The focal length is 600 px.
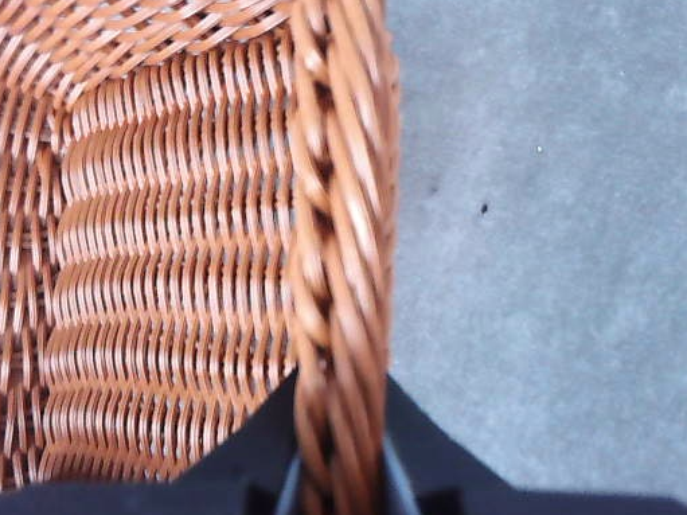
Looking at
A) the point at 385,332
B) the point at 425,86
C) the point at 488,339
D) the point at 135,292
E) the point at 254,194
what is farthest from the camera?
the point at 425,86

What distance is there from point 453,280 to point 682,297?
0.09 m

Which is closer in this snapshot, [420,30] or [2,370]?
[2,370]

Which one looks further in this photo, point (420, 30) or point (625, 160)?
point (420, 30)

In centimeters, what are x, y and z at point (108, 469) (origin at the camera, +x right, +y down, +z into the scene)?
(-8.5, 7.7, 22.1)

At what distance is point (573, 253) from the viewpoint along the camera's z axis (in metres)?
0.24

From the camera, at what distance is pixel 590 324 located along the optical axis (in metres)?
0.24

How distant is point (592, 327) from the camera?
236mm

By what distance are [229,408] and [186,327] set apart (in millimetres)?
34

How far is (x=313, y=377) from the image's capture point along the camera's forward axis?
9.3 centimetres

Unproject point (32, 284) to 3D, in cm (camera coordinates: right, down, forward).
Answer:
(-12.9, 1.1, 25.3)

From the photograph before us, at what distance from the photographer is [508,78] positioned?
0.26 m

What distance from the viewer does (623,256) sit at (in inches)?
9.27

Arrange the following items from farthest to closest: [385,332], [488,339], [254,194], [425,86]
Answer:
[425,86]
[488,339]
[254,194]
[385,332]

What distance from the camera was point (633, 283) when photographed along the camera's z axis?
0.764 feet

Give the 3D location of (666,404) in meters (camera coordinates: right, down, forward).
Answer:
(0.118, 0.054, 0.223)

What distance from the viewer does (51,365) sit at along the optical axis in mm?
249

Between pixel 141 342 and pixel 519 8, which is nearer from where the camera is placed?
pixel 141 342

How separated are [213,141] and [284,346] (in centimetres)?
8.0

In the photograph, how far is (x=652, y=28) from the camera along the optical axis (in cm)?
24.4

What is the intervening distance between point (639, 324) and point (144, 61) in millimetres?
215

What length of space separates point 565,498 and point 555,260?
198 mm

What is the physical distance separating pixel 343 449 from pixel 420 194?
0.19 m
